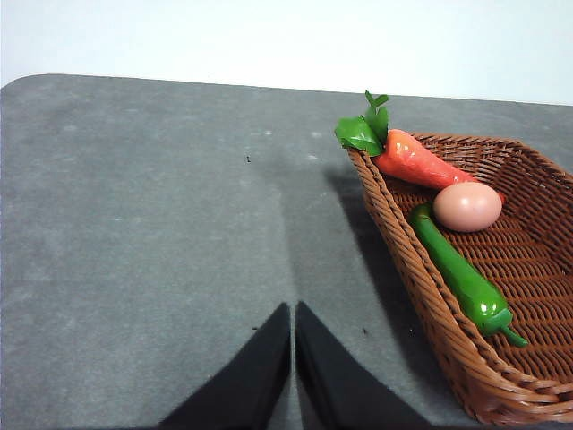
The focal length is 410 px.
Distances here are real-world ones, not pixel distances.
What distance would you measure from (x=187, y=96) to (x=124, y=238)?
375 millimetres

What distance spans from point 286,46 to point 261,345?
680 millimetres

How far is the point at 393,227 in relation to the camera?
274 mm

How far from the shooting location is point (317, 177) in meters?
0.460

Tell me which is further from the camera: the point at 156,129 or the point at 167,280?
the point at 156,129

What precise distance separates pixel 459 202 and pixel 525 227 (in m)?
0.089

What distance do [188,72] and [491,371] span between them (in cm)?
66.4

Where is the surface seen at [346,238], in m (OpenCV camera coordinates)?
(0.049, 0.021, 0.367)

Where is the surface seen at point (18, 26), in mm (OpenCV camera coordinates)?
(-428, -295, 631)

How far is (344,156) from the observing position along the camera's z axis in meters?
0.514

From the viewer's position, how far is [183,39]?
0.672m

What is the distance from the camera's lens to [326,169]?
480 mm

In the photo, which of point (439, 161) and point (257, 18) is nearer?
point (439, 161)

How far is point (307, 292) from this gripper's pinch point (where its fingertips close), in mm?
185

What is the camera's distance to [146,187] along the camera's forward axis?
407mm

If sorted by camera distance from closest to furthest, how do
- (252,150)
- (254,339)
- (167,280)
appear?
1. (254,339)
2. (167,280)
3. (252,150)

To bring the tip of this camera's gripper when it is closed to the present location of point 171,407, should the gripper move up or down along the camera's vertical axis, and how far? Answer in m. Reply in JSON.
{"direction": "down", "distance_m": 0.075}

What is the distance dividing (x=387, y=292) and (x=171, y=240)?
0.181 metres

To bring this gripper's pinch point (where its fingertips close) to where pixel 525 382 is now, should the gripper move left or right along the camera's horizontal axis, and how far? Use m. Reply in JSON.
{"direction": "right", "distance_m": 0.099}

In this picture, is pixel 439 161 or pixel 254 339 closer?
pixel 254 339

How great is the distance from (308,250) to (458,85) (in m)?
0.584

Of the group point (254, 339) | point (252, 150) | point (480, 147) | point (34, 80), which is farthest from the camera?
point (34, 80)

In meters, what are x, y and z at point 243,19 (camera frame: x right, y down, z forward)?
(-0.082, -0.319, 0.664)

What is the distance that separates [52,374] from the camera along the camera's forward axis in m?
0.232

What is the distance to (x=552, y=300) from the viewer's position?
1.002 ft

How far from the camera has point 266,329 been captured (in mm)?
102

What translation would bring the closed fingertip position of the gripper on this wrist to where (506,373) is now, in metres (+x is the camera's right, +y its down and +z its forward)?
(0.093, 0.040, 0.058)
